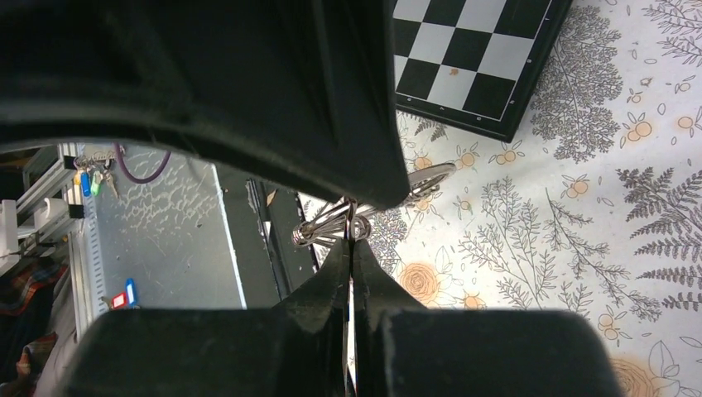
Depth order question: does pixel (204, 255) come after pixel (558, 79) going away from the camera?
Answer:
yes
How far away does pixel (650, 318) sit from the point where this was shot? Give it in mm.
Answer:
around 261mm
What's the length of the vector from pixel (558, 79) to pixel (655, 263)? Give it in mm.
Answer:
around 163mm
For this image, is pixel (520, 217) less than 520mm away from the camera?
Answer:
yes
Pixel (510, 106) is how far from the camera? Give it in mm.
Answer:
around 301mm
